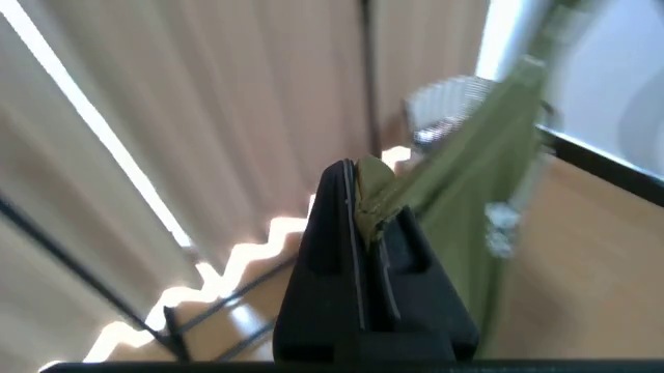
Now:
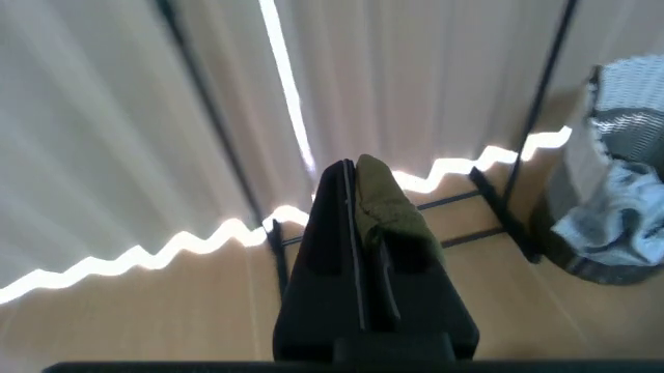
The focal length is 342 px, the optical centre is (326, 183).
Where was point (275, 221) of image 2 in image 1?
[166, 307]
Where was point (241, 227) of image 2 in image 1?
[125, 328]
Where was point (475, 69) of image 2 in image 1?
[317, 113]
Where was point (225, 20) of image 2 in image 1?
[33, 125]
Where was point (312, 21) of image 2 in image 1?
[140, 107]
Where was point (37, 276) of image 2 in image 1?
out of view
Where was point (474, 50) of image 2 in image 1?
[310, 98]
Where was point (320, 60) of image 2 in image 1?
[161, 141]
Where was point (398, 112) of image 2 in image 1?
[260, 166]
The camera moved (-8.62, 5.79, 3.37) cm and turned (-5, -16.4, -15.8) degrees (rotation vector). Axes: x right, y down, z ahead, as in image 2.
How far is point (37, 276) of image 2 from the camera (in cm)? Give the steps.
Match in image 1: out of view, so can't triangulate
Depth ~ 118.8 cm
